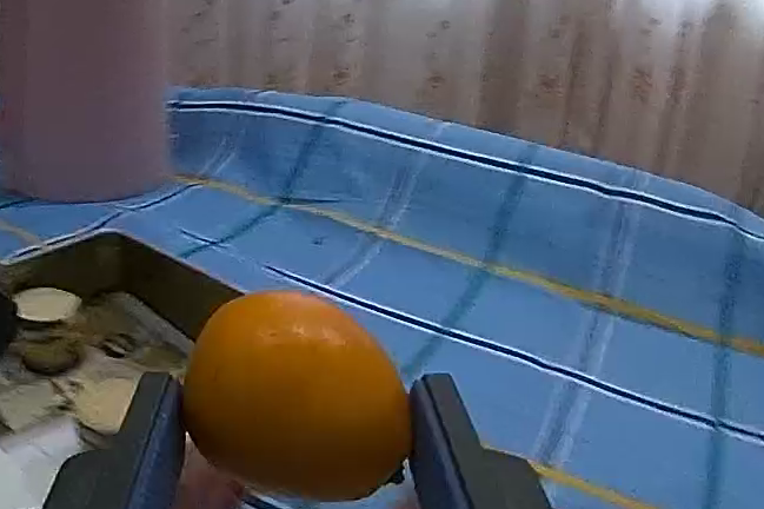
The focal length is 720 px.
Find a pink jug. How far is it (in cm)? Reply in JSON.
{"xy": [77, 120], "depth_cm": 49.8}
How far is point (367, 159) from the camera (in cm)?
51.7
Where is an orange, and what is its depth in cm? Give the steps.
Position in the image: (292, 396)
Edge pixels: (297, 292), (297, 495)
Span in pixels = 495 − 292 = 203 px
True span ≈ 3.3 cm
Distance from the camera = focal length × true span / span in pixels = 720 × 3.3 / 203 = 11.7 cm
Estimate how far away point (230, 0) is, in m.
1.149
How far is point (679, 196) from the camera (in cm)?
42.3
